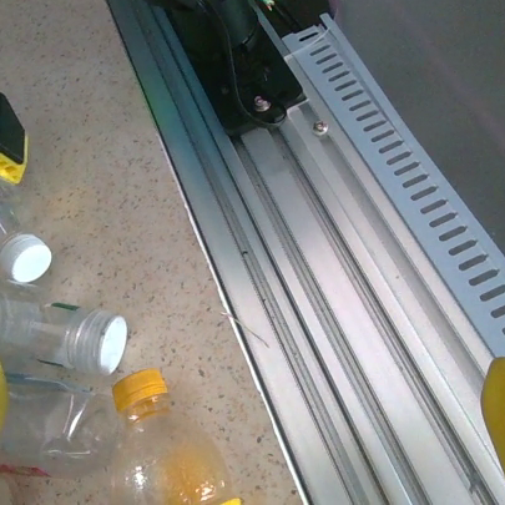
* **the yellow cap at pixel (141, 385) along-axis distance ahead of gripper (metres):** 0.129
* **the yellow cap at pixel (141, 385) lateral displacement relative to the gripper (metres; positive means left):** +0.056
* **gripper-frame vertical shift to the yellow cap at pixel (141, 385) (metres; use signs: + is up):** -0.142
